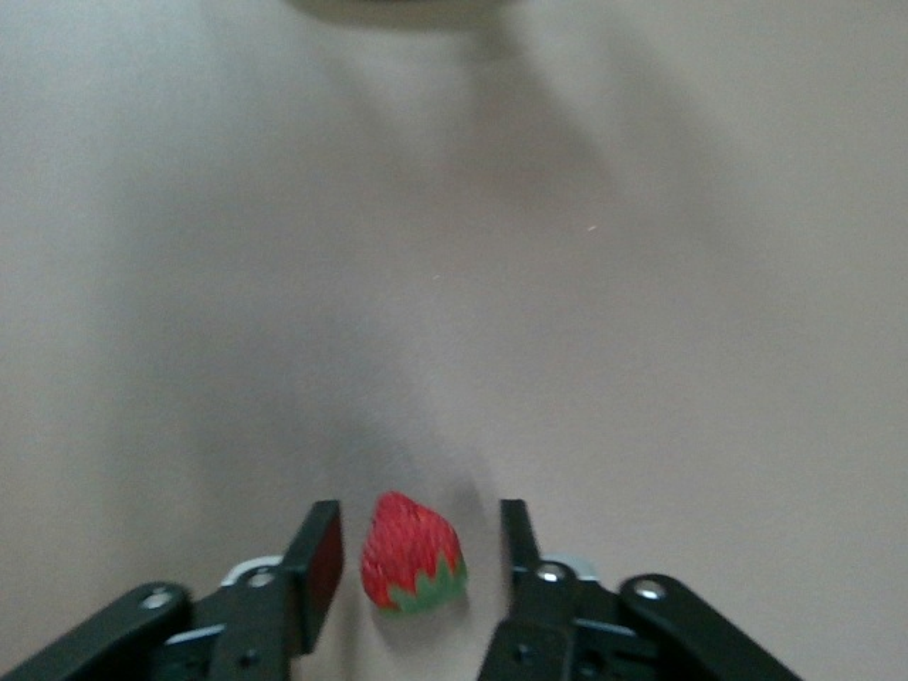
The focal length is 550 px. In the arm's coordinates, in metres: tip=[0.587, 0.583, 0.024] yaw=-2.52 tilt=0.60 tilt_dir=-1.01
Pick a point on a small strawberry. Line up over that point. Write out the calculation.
Small strawberry: at (414, 568)
Spot straight below the gripper: (421, 542)
Error right in the image: about -0.002 m
Error up in the image: about -0.007 m
Image right, in the arm's axes = (cos(yaw), sin(yaw)) = (cos(-2.52), sin(-2.52)) = (-0.813, -0.582)
Image up, in the arm's axes = (-sin(yaw), cos(yaw)) = (0.582, -0.813)
Move = error right * image right + error up * image up = -0.002 * (-0.813, -0.582) + (-0.007) * (0.582, -0.813) = (-0.002, 0.007) m
Goal = tip + move = (0.587, 0.583) + (-0.002, 0.007) = (0.585, 0.590) m
Distance to move = sqrt((-0.002)^2 + 0.007^2) = 0.007 m
Lined up before the move (within 0.02 m)? 0.007 < 0.02, so yes
